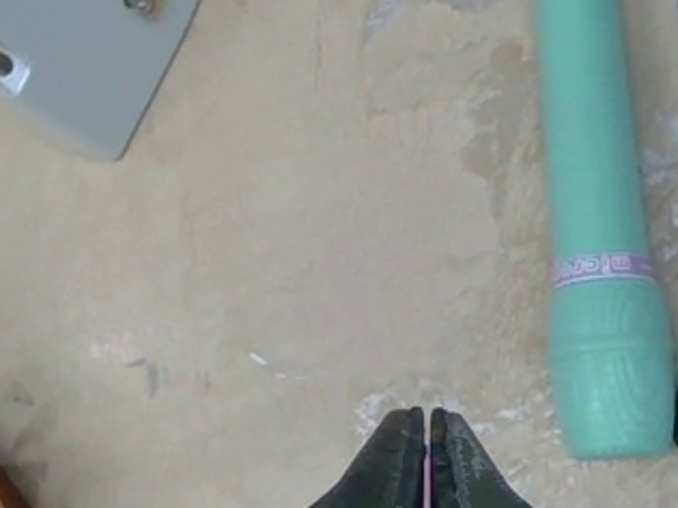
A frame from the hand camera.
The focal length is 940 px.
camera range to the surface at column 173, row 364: 17 inches.
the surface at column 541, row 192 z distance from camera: 15 inches.
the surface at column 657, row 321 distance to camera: 12 inches.
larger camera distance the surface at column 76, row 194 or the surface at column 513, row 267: The surface at column 76, row 194.
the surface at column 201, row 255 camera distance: 17 inches.
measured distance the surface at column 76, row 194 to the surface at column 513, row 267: 9 inches.
